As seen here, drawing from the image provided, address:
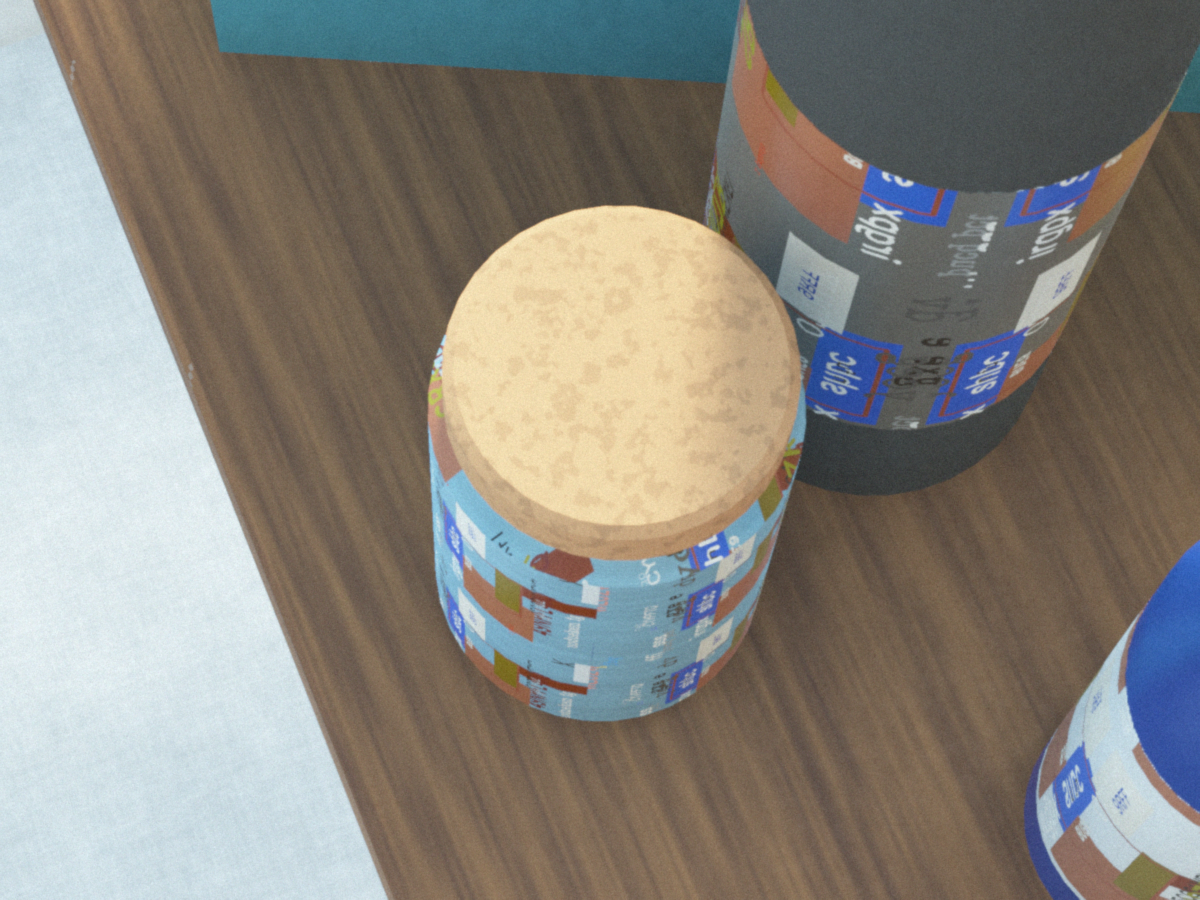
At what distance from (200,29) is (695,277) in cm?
18.8

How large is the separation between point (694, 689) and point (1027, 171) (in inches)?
6.35

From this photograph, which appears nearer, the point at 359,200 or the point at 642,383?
the point at 642,383

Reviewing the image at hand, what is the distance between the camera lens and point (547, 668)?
0.569 metres

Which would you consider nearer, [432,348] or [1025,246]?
[1025,246]

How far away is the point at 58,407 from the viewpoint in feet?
5.221

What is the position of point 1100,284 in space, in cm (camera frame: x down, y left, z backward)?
(-3.6, -10.8, -64.2)

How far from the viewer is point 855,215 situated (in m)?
0.502

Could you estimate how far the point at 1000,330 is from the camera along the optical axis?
21.43 inches

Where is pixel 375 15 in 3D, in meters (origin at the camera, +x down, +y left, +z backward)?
(-0.093, 0.048, -0.634)

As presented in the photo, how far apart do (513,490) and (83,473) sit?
111.1 centimetres

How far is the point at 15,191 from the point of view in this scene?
1.634 m

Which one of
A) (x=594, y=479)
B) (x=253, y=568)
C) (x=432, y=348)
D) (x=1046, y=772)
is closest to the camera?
(x=594, y=479)

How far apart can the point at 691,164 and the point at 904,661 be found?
12.0cm

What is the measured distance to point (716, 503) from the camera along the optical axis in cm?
50.0

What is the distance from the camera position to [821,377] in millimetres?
570

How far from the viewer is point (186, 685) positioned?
5.057 ft
